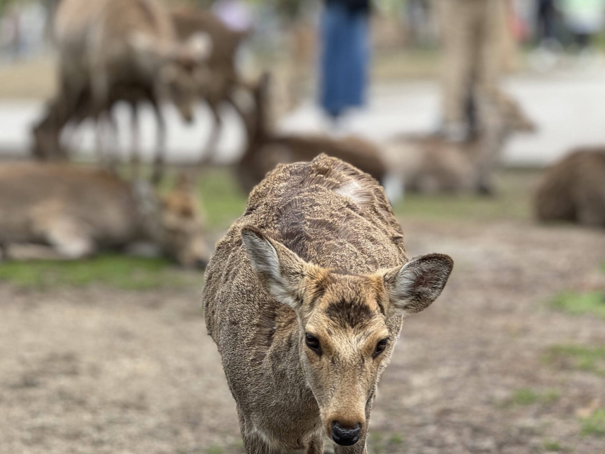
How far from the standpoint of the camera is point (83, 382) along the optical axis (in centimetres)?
655

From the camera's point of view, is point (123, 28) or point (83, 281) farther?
point (123, 28)

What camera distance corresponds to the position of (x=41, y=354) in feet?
23.0

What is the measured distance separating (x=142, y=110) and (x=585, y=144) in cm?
785

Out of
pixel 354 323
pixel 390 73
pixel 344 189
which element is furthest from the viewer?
pixel 390 73

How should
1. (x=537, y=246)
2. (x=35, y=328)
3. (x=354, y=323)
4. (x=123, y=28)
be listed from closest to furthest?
(x=354, y=323), (x=35, y=328), (x=537, y=246), (x=123, y=28)

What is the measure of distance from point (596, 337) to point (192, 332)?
2.37 metres

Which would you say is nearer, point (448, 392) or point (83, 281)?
point (448, 392)

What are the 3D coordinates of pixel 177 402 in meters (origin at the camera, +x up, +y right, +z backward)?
(-0.88, -0.63, -6.28)

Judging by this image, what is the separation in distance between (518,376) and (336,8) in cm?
781

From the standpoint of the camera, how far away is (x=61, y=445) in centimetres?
569

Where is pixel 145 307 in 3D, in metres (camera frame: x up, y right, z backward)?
(-0.52, -1.02, -8.13)

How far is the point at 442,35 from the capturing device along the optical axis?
1366 cm

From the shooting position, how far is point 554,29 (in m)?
33.5

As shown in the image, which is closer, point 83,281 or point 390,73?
point 83,281

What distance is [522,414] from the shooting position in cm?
598

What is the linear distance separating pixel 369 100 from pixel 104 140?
366 inches

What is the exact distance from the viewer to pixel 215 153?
14391 millimetres

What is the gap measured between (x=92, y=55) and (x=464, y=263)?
441cm

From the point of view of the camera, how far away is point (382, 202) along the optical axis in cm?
455

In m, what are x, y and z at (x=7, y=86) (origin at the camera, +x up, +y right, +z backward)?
(2.95, -6.17, -26.28)

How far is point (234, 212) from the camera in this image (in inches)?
431

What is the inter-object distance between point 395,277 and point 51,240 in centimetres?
620
